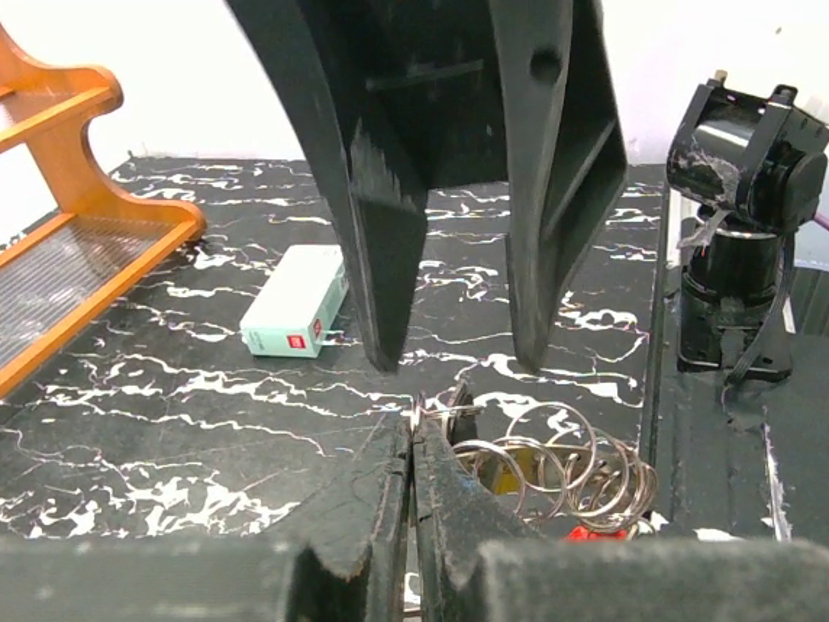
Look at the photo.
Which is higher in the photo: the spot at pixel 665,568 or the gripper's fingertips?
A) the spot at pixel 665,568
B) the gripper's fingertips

B) the gripper's fingertips

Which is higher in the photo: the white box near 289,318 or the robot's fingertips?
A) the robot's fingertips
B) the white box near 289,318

B) the white box near 289,318

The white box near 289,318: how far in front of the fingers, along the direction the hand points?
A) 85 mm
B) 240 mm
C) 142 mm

B) 240 mm

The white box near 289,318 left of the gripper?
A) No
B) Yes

B) Yes

